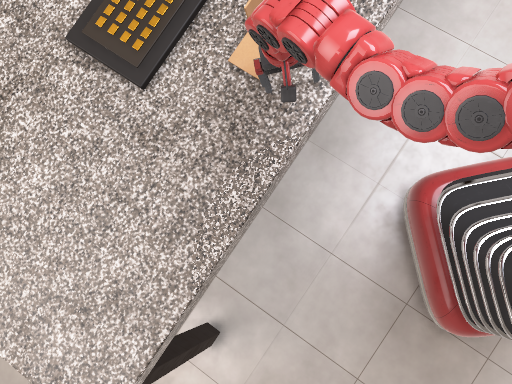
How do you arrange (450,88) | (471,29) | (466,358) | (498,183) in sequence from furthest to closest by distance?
(471,29), (466,358), (498,183), (450,88)

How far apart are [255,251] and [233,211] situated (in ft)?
2.808

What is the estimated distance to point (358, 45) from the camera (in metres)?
0.546

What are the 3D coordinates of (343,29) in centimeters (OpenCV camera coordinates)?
(9.9, -18.4, 55.5)

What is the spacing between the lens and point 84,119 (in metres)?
1.007

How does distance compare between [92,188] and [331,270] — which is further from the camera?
[331,270]

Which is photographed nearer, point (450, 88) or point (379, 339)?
point (450, 88)

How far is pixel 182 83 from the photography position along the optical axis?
3.236 feet

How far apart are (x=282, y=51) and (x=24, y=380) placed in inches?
67.75

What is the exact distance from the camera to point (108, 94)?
1.008 m

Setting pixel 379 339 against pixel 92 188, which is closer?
pixel 92 188

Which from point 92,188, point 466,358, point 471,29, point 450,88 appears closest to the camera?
point 450,88

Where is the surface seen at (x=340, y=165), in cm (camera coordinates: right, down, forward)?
(30.5, -9.6, 176.7)

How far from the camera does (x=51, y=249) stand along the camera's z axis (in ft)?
3.195

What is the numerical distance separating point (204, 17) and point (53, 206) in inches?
19.31

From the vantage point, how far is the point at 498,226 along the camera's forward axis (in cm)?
123.3

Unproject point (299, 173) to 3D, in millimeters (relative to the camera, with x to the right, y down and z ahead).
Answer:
(158, -67, 1786)

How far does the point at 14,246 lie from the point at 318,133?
3.704ft

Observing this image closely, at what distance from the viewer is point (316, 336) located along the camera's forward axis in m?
1.688

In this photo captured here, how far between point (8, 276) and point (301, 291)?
1.004 m

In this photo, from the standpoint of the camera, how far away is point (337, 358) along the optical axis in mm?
1667

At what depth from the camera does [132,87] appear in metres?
1.002

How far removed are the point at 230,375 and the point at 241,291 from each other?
29.0 centimetres
